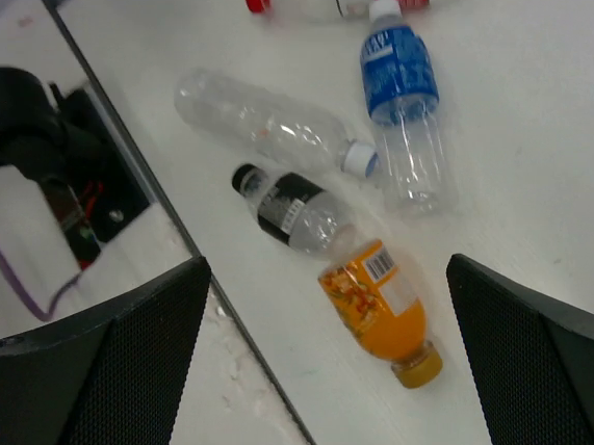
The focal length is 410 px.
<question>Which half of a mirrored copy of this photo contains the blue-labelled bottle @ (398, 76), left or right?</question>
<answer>left</answer>
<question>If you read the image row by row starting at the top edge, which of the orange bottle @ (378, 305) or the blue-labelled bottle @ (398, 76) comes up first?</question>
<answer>the blue-labelled bottle</answer>
